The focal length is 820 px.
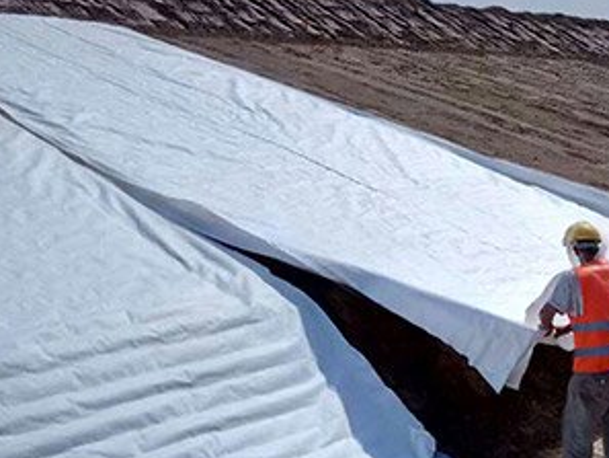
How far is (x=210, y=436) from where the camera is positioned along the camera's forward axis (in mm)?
3069

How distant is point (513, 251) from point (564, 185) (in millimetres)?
1793

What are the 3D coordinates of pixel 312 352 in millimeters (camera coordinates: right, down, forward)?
(29, 542, 3679)

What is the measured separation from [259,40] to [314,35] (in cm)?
155

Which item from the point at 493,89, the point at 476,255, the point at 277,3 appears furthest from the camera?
the point at 277,3

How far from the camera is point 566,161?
869 centimetres

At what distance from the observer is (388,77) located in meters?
11.4

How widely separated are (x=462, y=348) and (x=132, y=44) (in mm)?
5068

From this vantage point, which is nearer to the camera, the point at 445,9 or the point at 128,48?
the point at 128,48

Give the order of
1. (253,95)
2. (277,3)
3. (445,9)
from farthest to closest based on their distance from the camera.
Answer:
(445,9) → (277,3) → (253,95)

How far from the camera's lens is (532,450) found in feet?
14.1

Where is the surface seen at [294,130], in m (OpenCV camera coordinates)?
(-0.08, -0.73, 6.05)

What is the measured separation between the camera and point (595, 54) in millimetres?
20200

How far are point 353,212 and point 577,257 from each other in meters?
1.21

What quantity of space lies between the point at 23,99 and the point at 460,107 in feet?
21.5

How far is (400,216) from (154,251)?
1.78m

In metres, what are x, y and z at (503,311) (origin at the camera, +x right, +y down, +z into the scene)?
(0.92, 0.38, 3.98)

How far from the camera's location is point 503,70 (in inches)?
550

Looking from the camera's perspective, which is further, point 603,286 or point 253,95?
point 253,95

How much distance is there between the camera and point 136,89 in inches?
235

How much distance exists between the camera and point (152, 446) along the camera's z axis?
290 cm

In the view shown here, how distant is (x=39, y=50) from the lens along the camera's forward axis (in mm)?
6343

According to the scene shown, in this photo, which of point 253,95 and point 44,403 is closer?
point 44,403
